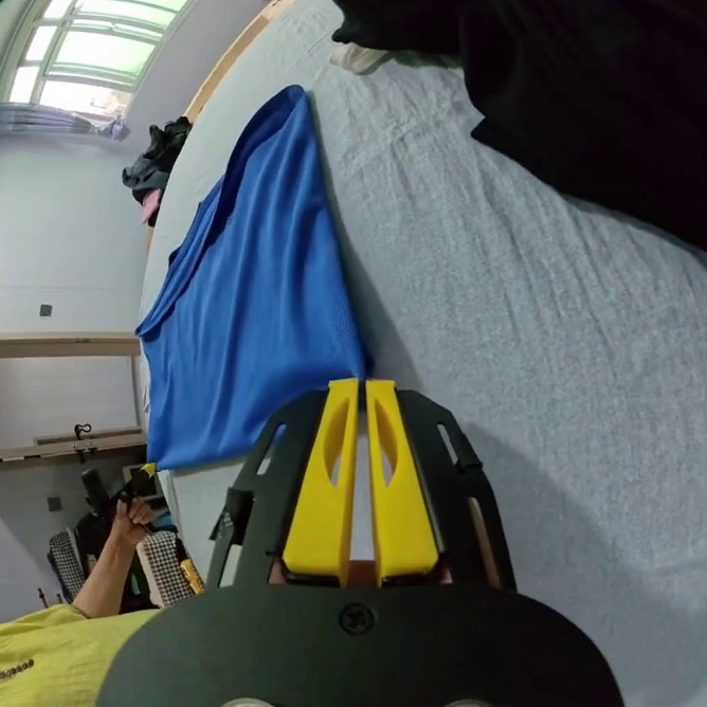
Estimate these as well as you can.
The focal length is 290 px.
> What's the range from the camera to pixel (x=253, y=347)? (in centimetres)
The camera is 27.7 cm from pixel (x=253, y=347).
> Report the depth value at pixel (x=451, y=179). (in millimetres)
Estimated at 165 mm.
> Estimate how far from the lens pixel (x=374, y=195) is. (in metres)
Roughly 0.205 m.
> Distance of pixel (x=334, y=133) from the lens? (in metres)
Roughly 0.239 m.
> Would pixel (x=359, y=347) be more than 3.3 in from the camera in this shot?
Yes
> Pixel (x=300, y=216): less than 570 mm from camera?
Yes
